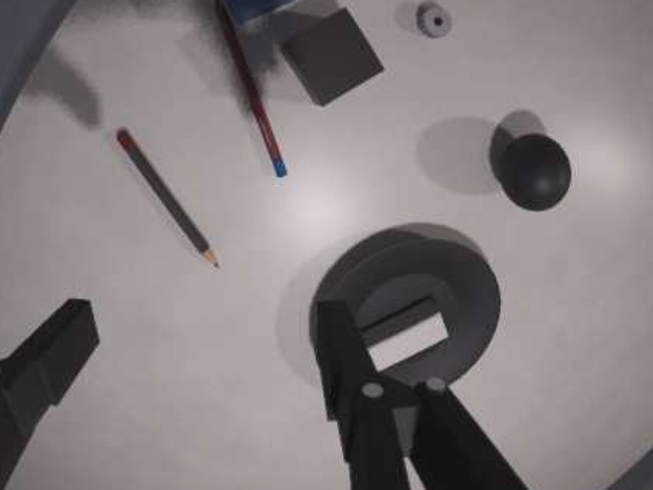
how much sideways and how much vertical for the gripper to target the cube near x=331, y=57
I need it in centimeters. No need to be exact. Answer in JSON. Use signs: + is left and up. -> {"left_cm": -6, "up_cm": 10}
Advance the TCP 7 cm along its approach direction: would it remain short of the cube near x=331, y=57? Answer in JSON. -> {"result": true}
In image space from the wrist cam, does the gripper go up or down toward the gear near x=438, y=19? Answer in JSON. -> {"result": "up"}
In this wrist-cam shot, is the gear near x=438, y=19 right of the fingers? Answer in JSON. -> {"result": true}
